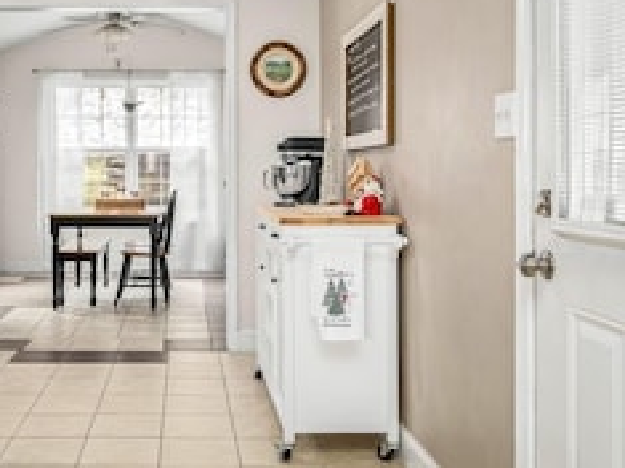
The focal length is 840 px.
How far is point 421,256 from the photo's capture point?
120 inches

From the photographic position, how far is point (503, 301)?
89.2 inches

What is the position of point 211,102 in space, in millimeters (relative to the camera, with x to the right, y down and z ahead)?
(-1078, -1382, 8683)

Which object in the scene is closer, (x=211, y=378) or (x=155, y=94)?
(x=211, y=378)

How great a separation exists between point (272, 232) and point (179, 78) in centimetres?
545

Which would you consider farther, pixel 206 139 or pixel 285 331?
pixel 206 139

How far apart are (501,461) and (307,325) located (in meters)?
1.05

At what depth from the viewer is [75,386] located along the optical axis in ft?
13.6

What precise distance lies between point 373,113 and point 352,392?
1236 millimetres

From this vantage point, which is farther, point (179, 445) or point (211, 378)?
point (211, 378)

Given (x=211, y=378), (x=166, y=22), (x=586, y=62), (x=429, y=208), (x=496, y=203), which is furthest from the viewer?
(x=166, y=22)

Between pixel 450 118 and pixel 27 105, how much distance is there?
6775mm

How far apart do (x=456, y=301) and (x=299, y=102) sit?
2.67 m

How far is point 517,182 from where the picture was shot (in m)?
2.11

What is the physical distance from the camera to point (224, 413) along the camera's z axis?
380 centimetres

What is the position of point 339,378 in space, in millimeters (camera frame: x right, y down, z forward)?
(82, 532, 3211)

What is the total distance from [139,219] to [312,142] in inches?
111

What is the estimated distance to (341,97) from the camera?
4.47 metres

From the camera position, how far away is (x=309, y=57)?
507 centimetres

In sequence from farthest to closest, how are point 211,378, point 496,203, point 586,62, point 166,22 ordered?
point 166,22, point 211,378, point 496,203, point 586,62

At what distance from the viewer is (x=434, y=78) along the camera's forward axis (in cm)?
286

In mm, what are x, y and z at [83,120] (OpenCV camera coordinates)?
(-2413, -1190, 8568)

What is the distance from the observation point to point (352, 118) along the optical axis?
13.8ft
